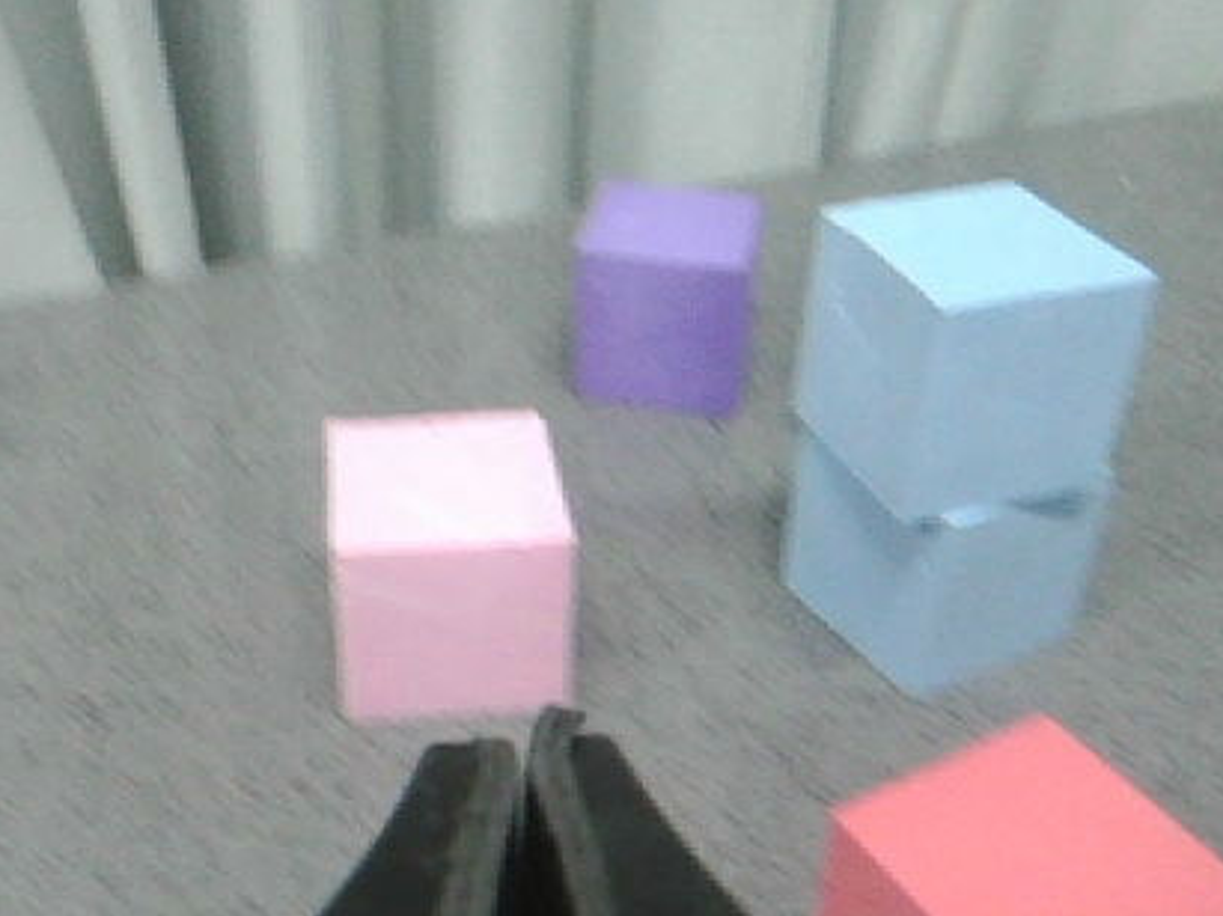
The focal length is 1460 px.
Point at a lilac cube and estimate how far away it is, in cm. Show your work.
Position in the image: (665, 251)
Edge pixels: (653, 407), (674, 188)
Span in pixels = √((674 - 653)² + (407 - 188)²) = 220 px
Real span ≈ 8.2 cm
Depth = focal length × real span / span in pixels = 1460 × 8.2 / 220 = 54.4 cm
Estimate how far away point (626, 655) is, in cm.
42.5
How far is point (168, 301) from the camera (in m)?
0.600
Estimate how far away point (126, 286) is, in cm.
61.0
